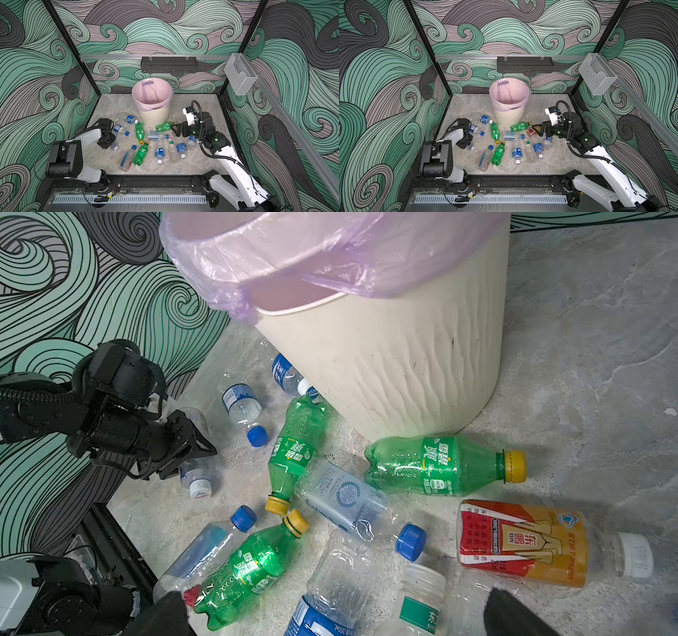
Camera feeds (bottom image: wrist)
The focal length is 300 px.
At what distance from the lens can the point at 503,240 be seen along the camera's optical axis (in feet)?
0.727

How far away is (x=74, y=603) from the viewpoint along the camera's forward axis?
14.60 inches

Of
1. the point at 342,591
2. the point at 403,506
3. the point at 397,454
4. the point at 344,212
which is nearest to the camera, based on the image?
the point at 344,212

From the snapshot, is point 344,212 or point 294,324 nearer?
point 344,212

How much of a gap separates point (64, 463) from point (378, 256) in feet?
2.501

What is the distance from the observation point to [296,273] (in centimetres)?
17.6

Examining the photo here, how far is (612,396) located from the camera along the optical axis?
1.049 ft

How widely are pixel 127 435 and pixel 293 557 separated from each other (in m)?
0.270

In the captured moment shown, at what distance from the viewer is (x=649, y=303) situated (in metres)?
0.346

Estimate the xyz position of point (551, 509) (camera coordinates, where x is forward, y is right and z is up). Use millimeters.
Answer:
(258, 180, -68)

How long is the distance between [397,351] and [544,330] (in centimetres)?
26.2

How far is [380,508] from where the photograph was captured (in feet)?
1.062

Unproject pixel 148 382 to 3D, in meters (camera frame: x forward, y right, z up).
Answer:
(0.403, -0.256, 0.052)

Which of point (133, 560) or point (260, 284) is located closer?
point (260, 284)

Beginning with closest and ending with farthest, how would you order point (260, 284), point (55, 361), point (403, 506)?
point (260, 284) < point (403, 506) < point (55, 361)

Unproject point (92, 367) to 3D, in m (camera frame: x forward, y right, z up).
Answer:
(0.368, -0.303, 0.064)

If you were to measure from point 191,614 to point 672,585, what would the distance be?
527 millimetres

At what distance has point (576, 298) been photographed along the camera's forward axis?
0.385 metres

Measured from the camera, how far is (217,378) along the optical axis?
675 mm

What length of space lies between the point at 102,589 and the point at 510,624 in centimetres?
55.1

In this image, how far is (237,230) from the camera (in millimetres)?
160

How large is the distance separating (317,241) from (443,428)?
253mm
